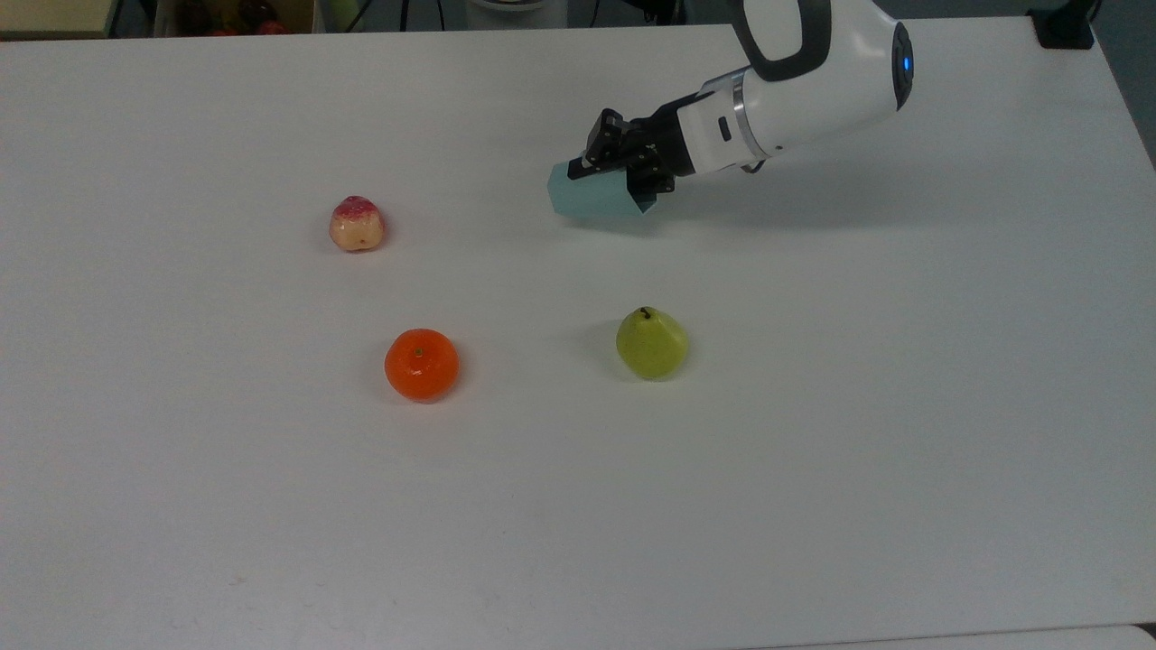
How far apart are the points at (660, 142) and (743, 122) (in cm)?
9.1
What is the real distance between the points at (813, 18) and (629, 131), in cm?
21.1
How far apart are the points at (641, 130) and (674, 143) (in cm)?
4.0
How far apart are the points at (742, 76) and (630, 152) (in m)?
0.142
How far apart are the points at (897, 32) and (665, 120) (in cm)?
21.9
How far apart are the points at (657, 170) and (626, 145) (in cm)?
4.4
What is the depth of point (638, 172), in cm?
84.8
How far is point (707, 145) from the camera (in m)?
0.709
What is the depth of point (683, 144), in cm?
77.4
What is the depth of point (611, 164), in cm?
84.1
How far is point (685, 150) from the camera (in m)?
0.777
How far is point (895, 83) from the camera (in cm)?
66.6
